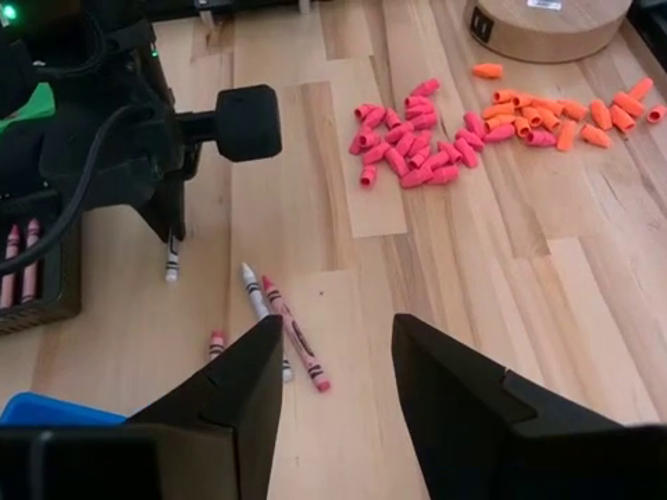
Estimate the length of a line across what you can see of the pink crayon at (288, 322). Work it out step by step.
True size ~ 9.2 cm
Opposite edges: (263, 276), (326, 390)
Size in the image = sqrt((326 - 263)**2 + (390 - 276)**2) = 130 px
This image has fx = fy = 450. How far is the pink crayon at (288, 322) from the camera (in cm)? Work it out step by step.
Distance = focal length * true size / size in the image = 450 * 9.2 / 130 = 31.8 cm
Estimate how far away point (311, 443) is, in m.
0.27
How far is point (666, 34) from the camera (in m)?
0.40
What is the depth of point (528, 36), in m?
0.40
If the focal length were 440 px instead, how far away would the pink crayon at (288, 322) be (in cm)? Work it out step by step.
Distance = focal length * true size / size in the image = 440 * 9.2 / 130 = 31.1 cm
